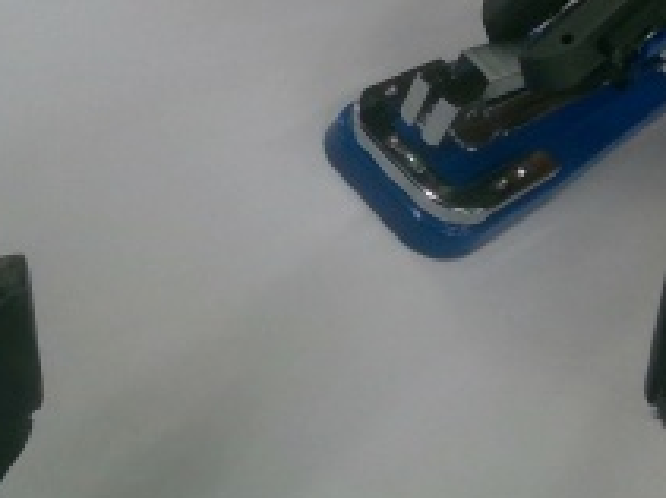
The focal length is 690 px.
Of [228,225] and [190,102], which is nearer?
[228,225]

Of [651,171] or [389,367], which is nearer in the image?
[389,367]

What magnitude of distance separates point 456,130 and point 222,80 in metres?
0.08

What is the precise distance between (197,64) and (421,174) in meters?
0.08

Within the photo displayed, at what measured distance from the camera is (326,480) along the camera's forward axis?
0.15 metres

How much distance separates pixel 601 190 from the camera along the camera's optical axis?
0.763 feet

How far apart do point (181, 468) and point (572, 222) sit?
0.14 metres

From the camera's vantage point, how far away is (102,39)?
215 millimetres

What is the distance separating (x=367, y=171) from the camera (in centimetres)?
20.0

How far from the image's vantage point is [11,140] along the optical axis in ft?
0.60

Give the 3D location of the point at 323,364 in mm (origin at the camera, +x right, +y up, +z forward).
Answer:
(-3, -29, 172)

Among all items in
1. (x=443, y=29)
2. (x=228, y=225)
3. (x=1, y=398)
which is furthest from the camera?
(x=443, y=29)

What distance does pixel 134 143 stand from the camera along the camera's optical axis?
0.640ft

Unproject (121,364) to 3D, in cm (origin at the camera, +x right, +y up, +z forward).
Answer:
(-5.0, -2.7, 15.8)

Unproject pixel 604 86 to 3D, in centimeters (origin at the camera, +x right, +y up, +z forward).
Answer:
(8.9, 5.4, 23.4)

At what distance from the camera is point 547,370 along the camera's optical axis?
0.19 metres

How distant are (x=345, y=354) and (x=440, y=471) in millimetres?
35

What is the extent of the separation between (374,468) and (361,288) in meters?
0.05

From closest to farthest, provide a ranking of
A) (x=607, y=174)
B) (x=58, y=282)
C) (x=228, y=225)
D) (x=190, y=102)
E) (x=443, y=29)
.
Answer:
(x=58, y=282) → (x=228, y=225) → (x=190, y=102) → (x=607, y=174) → (x=443, y=29)

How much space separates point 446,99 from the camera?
17.7 centimetres

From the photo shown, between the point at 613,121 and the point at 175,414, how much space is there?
0.573 feet

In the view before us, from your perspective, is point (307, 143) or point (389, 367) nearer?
point (389, 367)

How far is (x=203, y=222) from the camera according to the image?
18.6 cm
